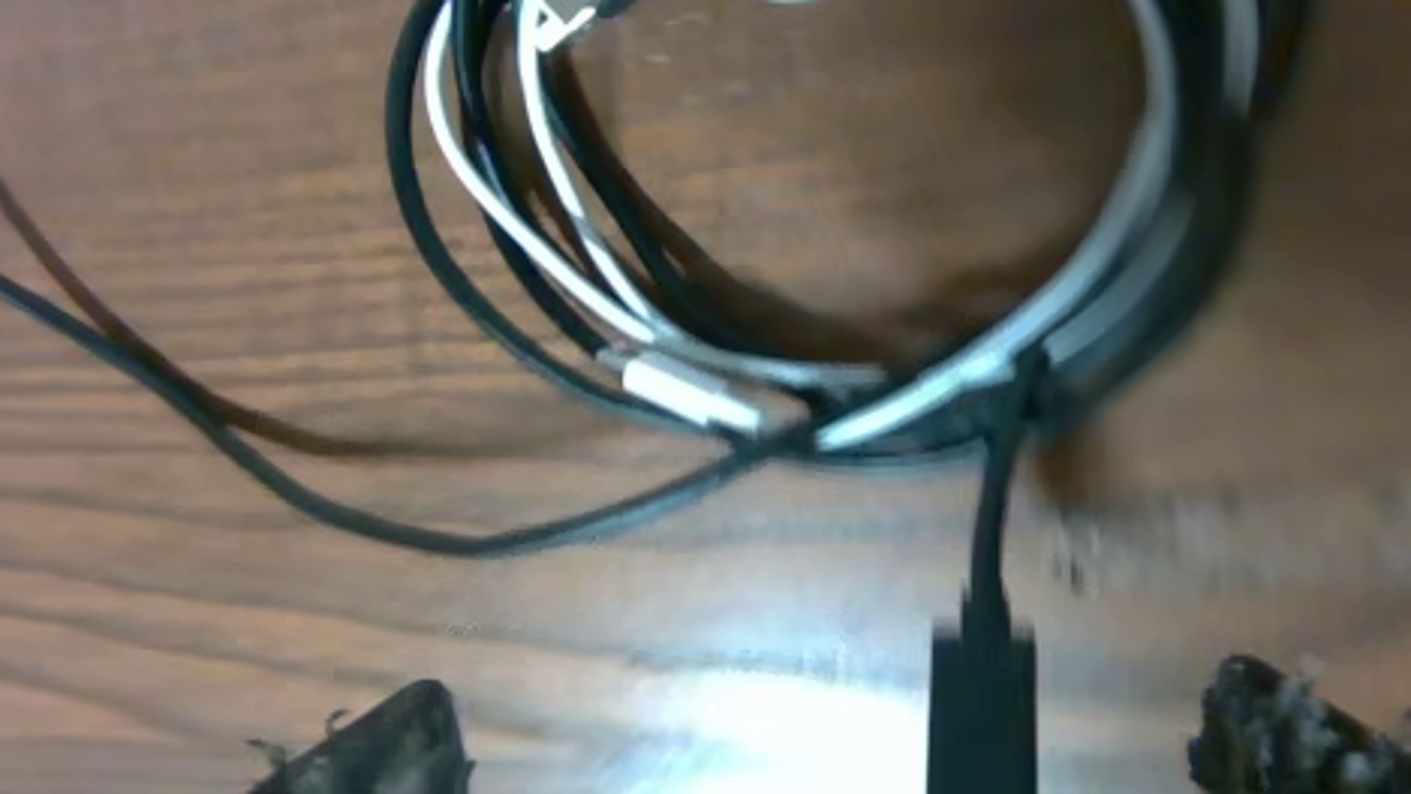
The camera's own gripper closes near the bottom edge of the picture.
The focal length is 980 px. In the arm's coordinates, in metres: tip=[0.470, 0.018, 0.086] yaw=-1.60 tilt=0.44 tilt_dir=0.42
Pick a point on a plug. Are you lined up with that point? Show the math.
Plug: at (1006, 792)
Spot straight below the gripper: (908, 582)
Gap right in the image ≈ 0.019 m
Gap up in the image ≈ -0.016 m
Image right, in the arm's axes = (cos(yaw), sin(yaw)) = (cos(-1.60), sin(-1.60)) = (-0.029, -1.000)
Image up, in the arm's axes = (-sin(yaw), cos(yaw)) = (1.000, -0.029)
Move = gap right · image right + gap up · image up = 0.019 · (-0.029, -1.000) + (-0.016) · (1.000, -0.029) = (-0.017, -0.019) m
Goal = tip + move = (0.470, 0.018) + (-0.017, -0.019) = (0.453, -0.001) m
Distance to move = √((-0.017)² + (-0.019)²) = 0.025 m
Lined up (within 0.02 m)? 0.025 ≥ 0.02, so no
